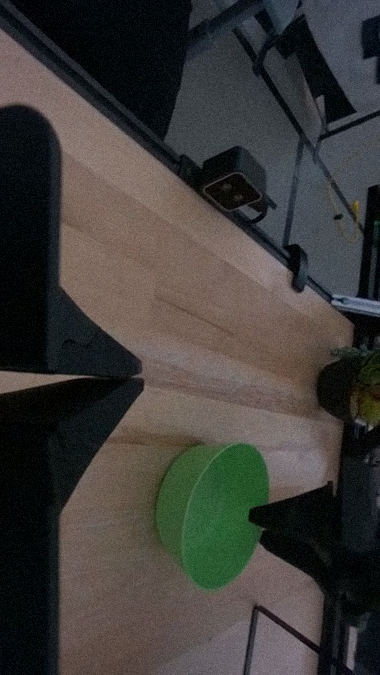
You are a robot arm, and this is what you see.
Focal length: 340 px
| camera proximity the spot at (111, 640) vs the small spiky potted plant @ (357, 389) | The spot at (111, 640) |
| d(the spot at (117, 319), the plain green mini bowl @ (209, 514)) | 212 millimeters |
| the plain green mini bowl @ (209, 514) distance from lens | 327 millimeters |
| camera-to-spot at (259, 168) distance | 288 millimeters |
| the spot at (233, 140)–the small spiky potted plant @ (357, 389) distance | 1450 millimeters |
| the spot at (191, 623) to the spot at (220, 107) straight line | 1724 millimeters |
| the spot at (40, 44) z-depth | 212 millimeters |
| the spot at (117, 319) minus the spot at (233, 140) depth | -1284 millimeters |
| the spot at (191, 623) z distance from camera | 314 millimeters |
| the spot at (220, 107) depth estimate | 1477 millimeters |
